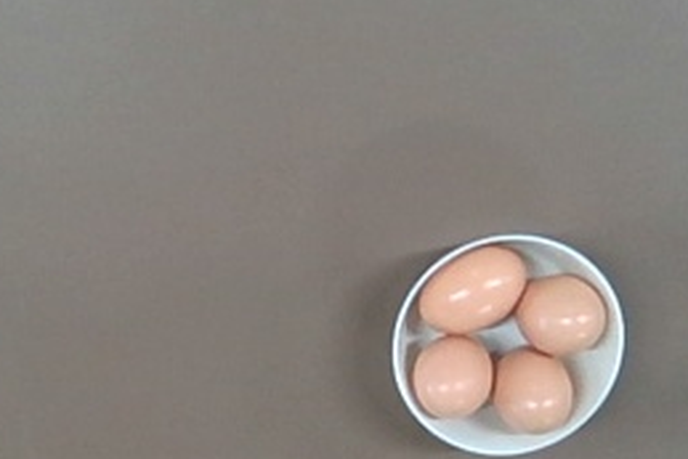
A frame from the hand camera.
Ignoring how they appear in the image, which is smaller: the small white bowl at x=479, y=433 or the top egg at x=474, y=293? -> the top egg
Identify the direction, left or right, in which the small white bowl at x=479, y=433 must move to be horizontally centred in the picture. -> left
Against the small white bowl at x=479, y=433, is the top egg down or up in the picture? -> up
